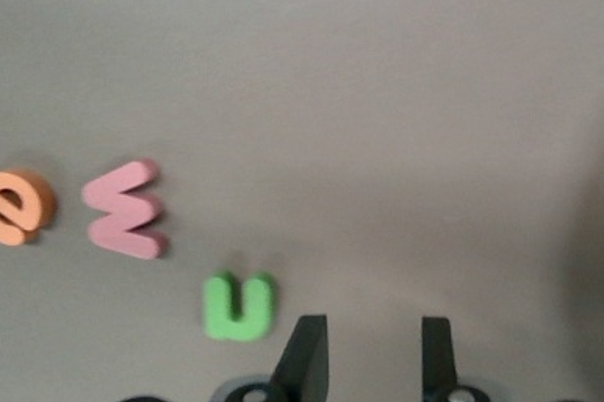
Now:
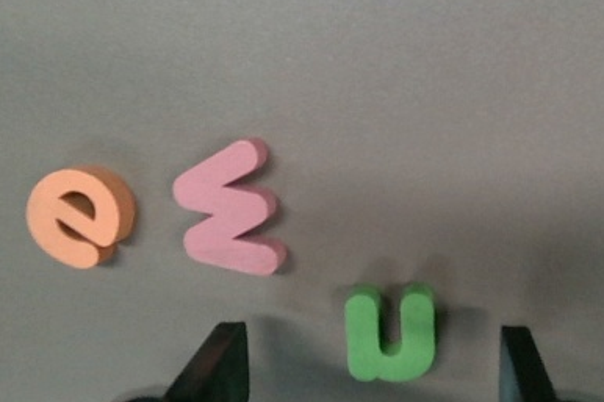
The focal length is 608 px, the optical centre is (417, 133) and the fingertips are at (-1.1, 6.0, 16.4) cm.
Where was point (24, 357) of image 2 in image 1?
out of view
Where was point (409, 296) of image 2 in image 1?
[252, 280]
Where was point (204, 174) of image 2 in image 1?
[106, 183]
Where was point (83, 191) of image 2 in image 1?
[14, 189]
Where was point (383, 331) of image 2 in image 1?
[232, 304]
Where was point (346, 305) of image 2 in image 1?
[205, 284]
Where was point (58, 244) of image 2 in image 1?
out of view
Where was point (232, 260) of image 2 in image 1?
[124, 246]
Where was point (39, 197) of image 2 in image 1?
out of view
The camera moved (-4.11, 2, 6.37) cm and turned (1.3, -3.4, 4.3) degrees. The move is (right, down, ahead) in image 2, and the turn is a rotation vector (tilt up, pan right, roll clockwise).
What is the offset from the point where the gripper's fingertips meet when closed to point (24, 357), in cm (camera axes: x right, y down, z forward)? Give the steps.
Match in image 1: out of view, so can't triangulate
Estimated depth ≈ 17.3 cm
Right of the camera ≈ -11.3 cm
Down from the camera ≈ 6.5 cm
From the fingertips = (right, down, depth) - fingertips = (-11.3, 6.5, 17.3) - (-1.1, 6.0, 16.4) = (-10.2, 0.5, 0.9) cm
Would closing now pinch that exact spot? no
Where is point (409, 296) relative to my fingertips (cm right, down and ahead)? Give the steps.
Match in image 1: (252, 280)
Lens distortion: small
Corrected for the turn = (252, 280) rotated by (-1.3, 3.4, -4.3) degrees = (301, 303)
Shift in x = 301 - 409 = -108 px
Pixels from centre = 301 - 417 = -116 px
Depth = (focal length * move right - pixels from centre * move ahead) / shift = (608 * (-4.11) - (-116) * 6.37) / (-108) = (-2498.88 - (-738.92)) / (-108) = -1759.96 / (-108) = 16.3 cm
Right of the camera = (x - centre x) * depth / focal length = (409 - 417) * 16.3 / 608 = -0.2 cm
Down from the camera = (y - centre y) * depth / focal length = (296 - 133) * 16.3 / 608 = 4.4 cm
From the fingertips = (right, down, depth) - fingertips = (-0.2, 4.4, 16.3) - (-1.1, 6.0, 16.4) = (0.9, -1.6, -0.1) cm
Would closing now pinch that exact spot? maybe
